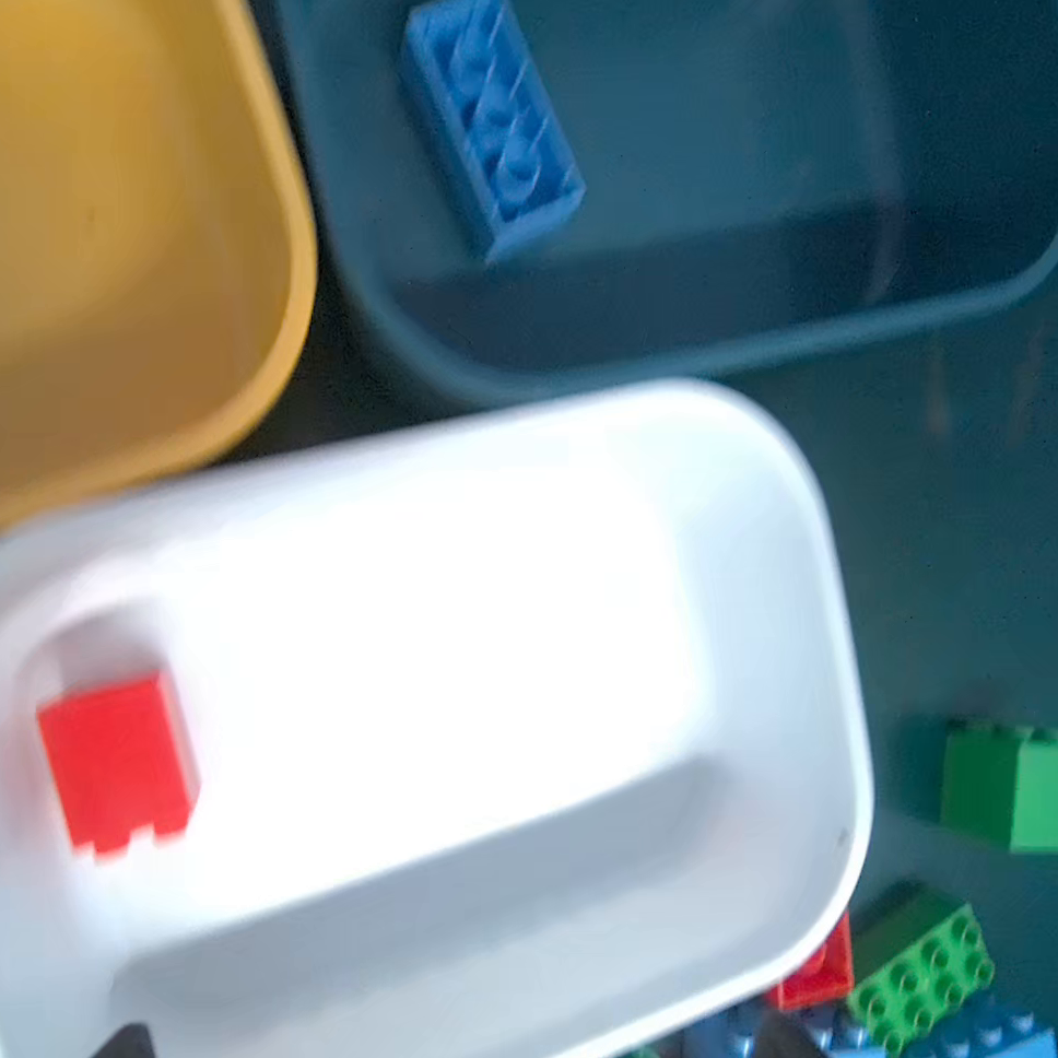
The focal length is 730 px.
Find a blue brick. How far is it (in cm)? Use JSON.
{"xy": [488, 118], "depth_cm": 22.8}
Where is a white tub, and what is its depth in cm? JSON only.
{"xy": [756, 545], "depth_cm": 21.9}
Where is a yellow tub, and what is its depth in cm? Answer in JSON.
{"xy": [96, 247], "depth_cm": 21.8}
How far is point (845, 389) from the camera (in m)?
0.287
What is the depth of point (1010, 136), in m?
0.244
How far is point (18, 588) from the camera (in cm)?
16.4
